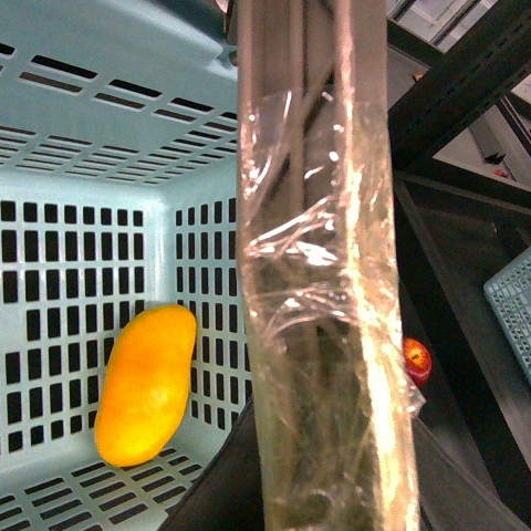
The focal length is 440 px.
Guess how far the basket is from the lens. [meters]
0.23 m
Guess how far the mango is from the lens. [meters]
0.30 m
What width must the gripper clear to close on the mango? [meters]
0.06 m
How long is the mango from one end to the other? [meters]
0.12 m
